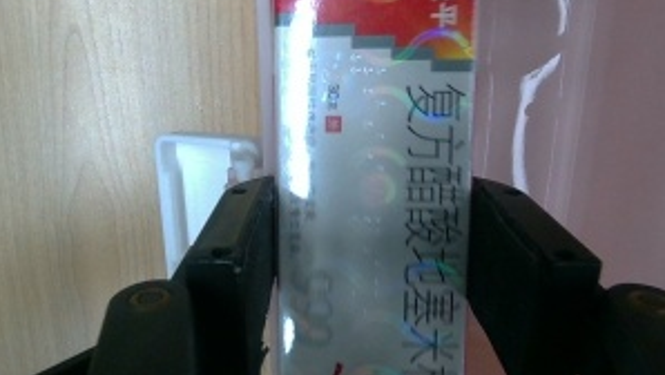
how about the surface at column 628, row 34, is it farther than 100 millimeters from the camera yep
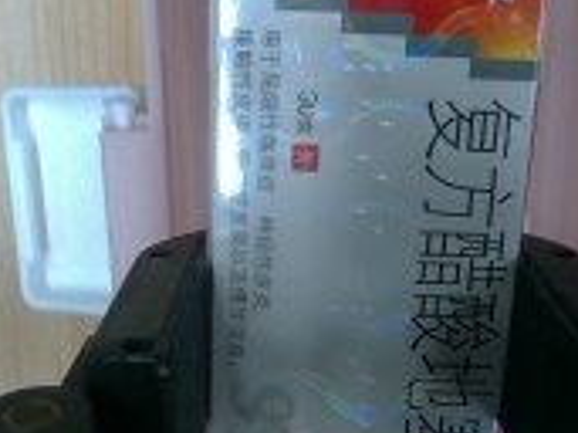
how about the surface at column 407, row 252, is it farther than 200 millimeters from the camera nope
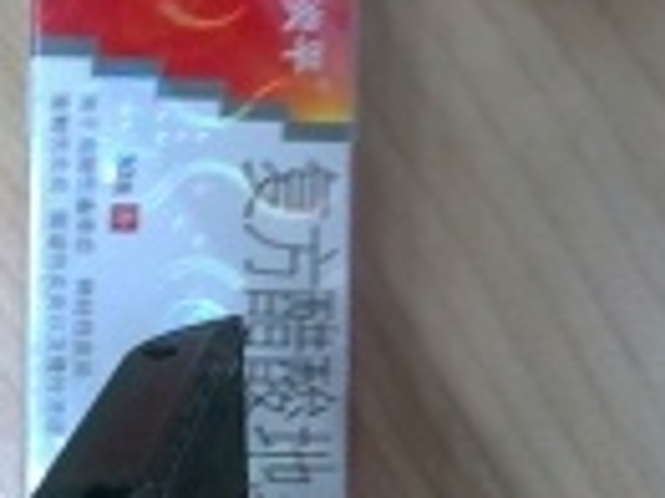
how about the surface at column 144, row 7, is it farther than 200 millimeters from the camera nope
